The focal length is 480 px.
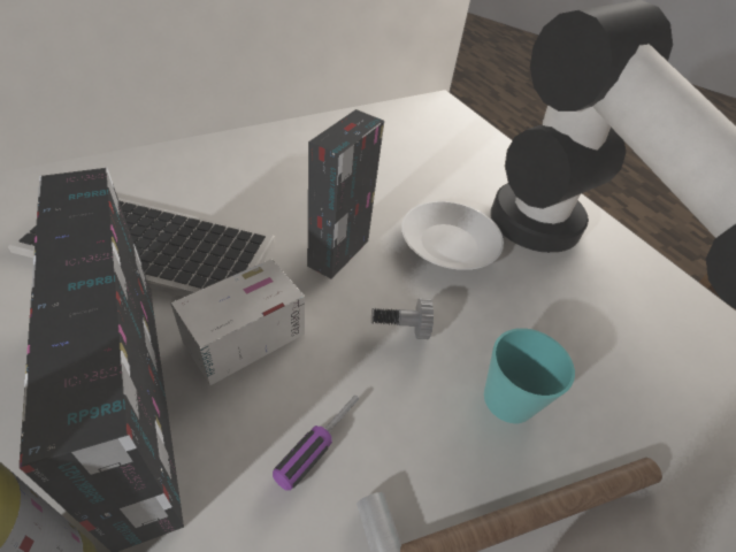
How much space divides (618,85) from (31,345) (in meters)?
0.605

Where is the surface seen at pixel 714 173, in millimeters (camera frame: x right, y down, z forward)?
(354, -105, 487)

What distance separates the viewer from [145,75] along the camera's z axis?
0.721 meters

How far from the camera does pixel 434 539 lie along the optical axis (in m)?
0.403

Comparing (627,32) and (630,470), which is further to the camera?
(627,32)

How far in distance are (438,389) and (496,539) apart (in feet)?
0.525

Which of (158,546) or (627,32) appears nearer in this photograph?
(158,546)

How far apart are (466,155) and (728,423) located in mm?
558

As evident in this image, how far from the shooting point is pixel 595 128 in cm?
59.6

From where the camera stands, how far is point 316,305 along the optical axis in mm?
596

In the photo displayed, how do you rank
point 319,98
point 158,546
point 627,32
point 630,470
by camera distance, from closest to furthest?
point 158,546
point 630,470
point 627,32
point 319,98

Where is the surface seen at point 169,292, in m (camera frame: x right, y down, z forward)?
(-0.242, 0.020, 0.583)

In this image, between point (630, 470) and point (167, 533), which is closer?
point (167, 533)

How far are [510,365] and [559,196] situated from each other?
243 mm

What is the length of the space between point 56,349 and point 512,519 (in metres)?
0.386

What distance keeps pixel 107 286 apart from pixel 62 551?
0.183 m

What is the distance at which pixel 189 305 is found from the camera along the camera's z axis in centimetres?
48.9

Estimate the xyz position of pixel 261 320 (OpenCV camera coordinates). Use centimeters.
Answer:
(-10.9, 4.6, 49.1)

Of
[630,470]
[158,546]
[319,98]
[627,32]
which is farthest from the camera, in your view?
[319,98]

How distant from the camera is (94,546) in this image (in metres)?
0.396

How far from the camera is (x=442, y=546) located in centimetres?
39.9

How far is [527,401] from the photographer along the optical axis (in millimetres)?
460

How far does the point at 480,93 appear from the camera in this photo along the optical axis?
268.2 cm
